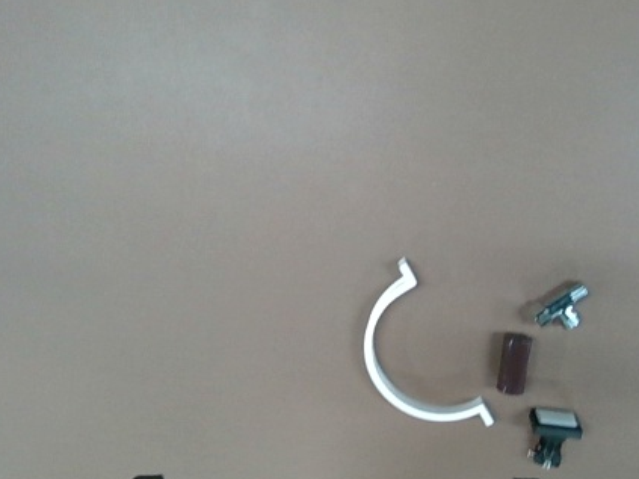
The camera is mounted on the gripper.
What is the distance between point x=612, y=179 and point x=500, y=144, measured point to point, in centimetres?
Around 11.7cm.

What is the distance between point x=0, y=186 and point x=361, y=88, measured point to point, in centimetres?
Around 40.3cm.

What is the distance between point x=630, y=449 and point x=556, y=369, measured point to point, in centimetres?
Around 12.6cm.

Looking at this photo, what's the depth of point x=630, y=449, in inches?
23.4in, roughly.

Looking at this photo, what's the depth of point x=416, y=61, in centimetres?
Its depth is about 58.2cm.

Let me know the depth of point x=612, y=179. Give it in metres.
Close to 0.563m.

